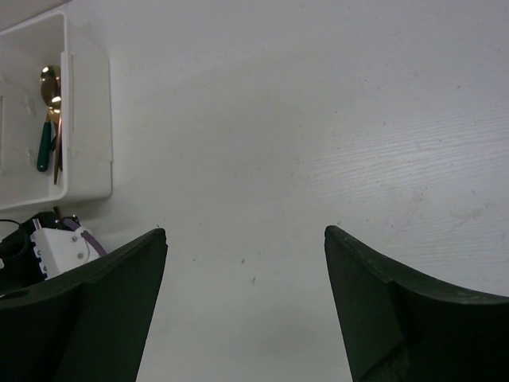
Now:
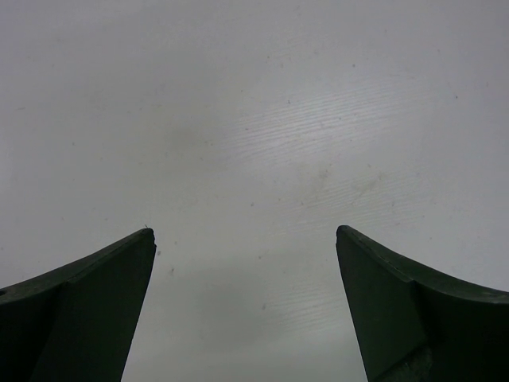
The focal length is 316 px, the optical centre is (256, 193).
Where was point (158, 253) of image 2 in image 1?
[241, 261]
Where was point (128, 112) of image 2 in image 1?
[229, 129]
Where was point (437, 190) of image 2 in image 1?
out of view
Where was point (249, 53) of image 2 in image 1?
[346, 77]
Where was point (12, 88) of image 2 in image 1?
[141, 109]
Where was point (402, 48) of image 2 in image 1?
out of view
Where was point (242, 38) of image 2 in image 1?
[340, 63]
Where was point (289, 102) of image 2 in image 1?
[384, 123]
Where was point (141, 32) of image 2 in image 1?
[248, 60]
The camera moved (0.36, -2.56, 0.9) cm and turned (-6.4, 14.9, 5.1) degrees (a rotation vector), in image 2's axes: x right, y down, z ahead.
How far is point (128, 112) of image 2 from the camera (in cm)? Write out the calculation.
In image 1: (229, 129)
Lens distortion: small
With the camera's turn undone = (229, 129) rotated by (6.4, -14.9, -5.1) degrees = (132, 93)
Parallax in y = 93 - 112 = -19 px
Pixels from centre = 93 - 193 = -100 px
Depth = (focal length * move down - pixels from centre * move ahead) / parallax = (316 * (-2.56) - (-100) * 0.9) / (-19) = (-808.96 - (-90)) / (-19) = -718.96 / (-19) = 37.8 cm
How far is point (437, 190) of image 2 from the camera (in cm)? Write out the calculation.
In image 1: out of view, so can't triangulate
Estimated depth: about 36.4 cm
